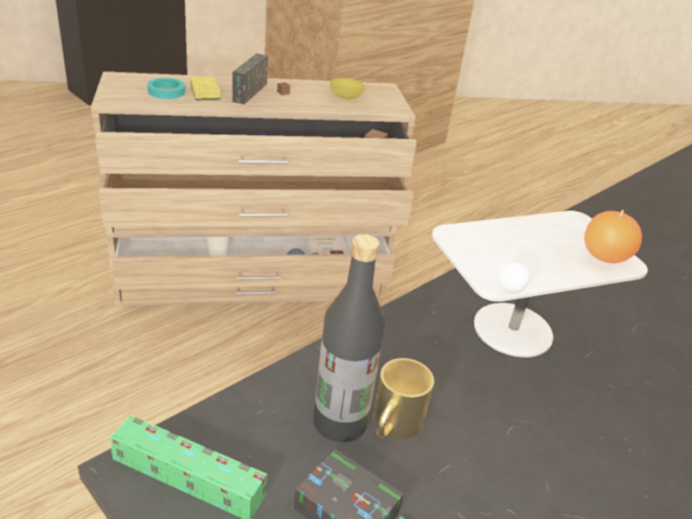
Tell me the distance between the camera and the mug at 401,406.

88.7 cm.

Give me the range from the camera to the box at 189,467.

79.9 cm.

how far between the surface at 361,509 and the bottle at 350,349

18.4 cm.

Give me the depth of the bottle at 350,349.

81.2 cm.

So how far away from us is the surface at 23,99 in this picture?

340.3 cm.

